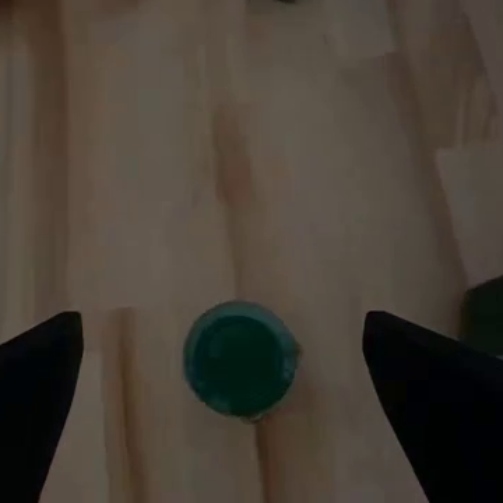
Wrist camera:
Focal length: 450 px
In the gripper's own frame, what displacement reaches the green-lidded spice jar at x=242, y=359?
It's 1.2 centimeters to the right, 4.6 centimeters down and 6.0 centimeters forward.
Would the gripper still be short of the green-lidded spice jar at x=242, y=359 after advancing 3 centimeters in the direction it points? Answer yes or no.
Yes.
